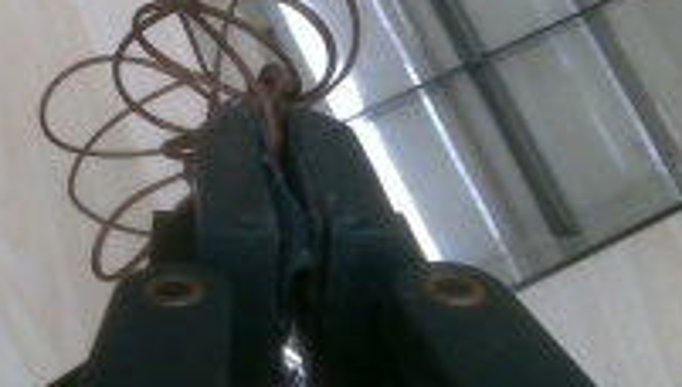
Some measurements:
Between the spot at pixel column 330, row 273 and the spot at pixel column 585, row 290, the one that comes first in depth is the spot at pixel column 330, row 273.
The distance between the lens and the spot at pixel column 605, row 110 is 10.6 inches.
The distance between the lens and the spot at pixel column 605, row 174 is 10.6 inches.
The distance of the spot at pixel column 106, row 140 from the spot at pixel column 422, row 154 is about 4.1 inches.
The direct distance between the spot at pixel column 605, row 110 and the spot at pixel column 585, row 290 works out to 2.4 inches.
